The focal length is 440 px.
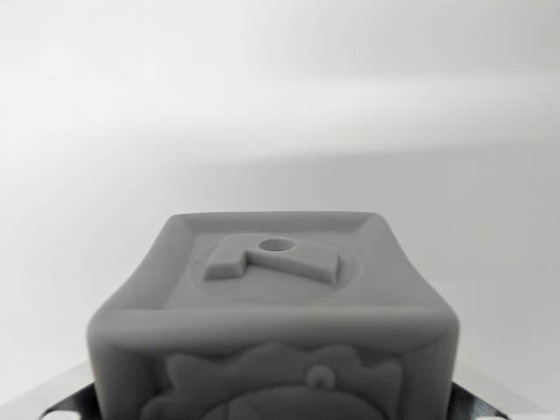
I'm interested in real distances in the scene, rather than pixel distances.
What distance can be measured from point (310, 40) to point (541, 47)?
8.4 cm

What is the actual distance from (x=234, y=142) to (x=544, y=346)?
161 millimetres

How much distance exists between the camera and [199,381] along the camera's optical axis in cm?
6.9

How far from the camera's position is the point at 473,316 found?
19.3 cm

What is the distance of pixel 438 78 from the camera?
165 millimetres

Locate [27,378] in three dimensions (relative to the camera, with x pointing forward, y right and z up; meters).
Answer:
(0.202, -0.117, -0.076)

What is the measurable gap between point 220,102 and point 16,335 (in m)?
0.136

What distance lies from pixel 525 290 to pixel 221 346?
6.52 inches

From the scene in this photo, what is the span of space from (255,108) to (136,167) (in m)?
0.052

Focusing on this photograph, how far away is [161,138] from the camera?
17.2cm

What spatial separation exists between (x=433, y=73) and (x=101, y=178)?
0.438ft

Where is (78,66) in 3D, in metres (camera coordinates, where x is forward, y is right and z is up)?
(0.164, -0.076, 0.054)

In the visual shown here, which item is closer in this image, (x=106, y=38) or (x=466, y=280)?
(x=106, y=38)

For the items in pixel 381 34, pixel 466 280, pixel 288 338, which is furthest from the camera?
pixel 466 280

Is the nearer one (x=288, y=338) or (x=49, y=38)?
(x=288, y=338)

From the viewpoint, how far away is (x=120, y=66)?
0.164 m

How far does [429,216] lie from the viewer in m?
0.180

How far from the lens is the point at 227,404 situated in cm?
7.1

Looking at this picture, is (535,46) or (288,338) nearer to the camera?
(288,338)

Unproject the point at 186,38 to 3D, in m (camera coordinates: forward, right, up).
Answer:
(0.162, -0.036, 0.063)

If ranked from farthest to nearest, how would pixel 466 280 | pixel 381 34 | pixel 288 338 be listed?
pixel 466 280 → pixel 381 34 → pixel 288 338

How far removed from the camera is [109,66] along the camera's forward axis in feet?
0.539

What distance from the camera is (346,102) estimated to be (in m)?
0.168
